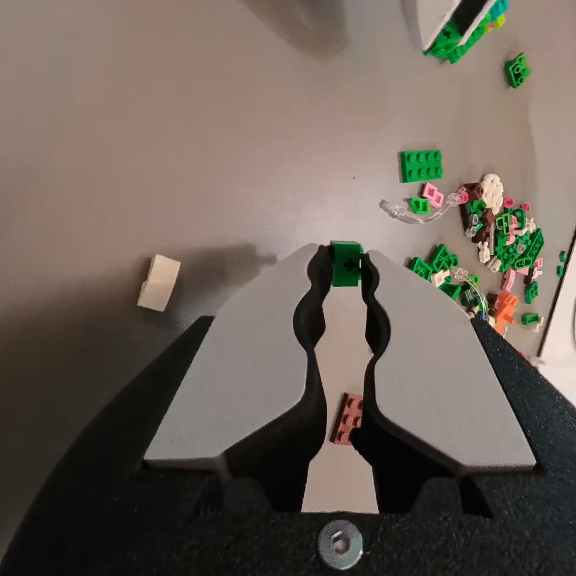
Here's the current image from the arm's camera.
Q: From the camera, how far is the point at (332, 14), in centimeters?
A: 16.0 centimeters
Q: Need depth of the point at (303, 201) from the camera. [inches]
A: 6.4 inches
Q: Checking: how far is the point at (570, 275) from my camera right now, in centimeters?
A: 33.8 centimeters
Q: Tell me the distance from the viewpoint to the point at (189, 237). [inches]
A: 5.5 inches
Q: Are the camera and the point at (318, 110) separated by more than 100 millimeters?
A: yes
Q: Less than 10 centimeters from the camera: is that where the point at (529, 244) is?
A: no
